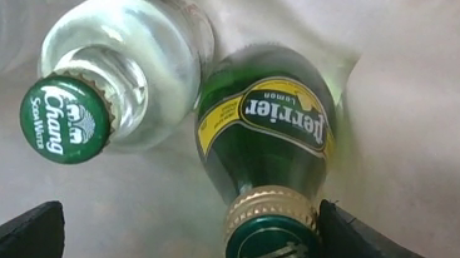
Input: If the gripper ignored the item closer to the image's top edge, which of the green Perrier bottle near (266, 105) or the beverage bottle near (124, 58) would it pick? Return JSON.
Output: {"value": "the green Perrier bottle"}
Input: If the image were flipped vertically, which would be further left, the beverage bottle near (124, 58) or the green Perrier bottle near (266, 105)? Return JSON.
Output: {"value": "the beverage bottle"}
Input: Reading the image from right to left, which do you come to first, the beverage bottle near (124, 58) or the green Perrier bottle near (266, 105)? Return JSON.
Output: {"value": "the green Perrier bottle"}
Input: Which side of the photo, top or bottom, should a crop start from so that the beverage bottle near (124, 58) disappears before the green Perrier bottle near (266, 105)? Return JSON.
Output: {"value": "top"}
